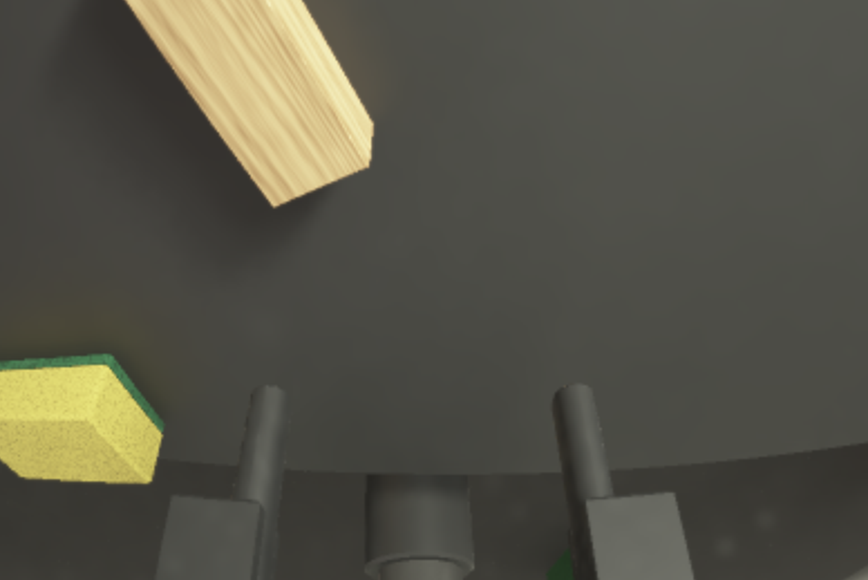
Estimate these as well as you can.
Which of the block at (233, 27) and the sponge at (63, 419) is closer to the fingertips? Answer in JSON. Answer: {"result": "block"}
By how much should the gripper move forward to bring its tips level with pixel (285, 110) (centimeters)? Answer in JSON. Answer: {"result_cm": 6.1}
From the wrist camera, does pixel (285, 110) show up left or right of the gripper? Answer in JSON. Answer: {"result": "left"}
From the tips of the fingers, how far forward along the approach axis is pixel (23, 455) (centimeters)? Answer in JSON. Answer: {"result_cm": 4.2}
